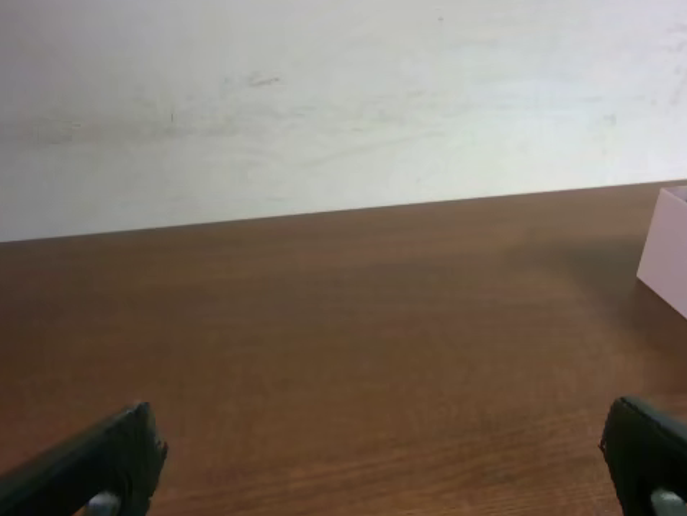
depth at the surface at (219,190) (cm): 61.8
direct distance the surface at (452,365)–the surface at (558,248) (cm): 22.8
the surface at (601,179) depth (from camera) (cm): 63.6
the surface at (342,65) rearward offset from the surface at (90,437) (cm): 47.1
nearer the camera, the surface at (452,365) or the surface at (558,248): surface at (452,365)
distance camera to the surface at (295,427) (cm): 31.6
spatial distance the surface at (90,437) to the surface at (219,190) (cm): 56.3
